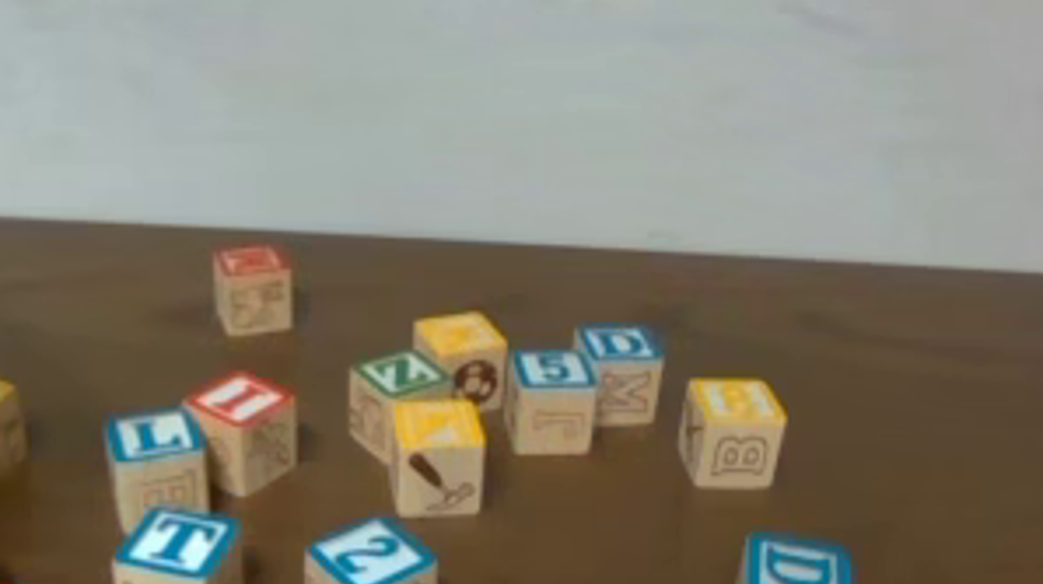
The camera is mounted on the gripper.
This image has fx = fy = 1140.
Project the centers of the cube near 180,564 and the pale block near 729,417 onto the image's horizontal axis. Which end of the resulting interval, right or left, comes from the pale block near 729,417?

right

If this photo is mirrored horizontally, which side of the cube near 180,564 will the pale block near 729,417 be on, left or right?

left

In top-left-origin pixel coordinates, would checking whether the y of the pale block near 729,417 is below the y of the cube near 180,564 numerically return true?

yes

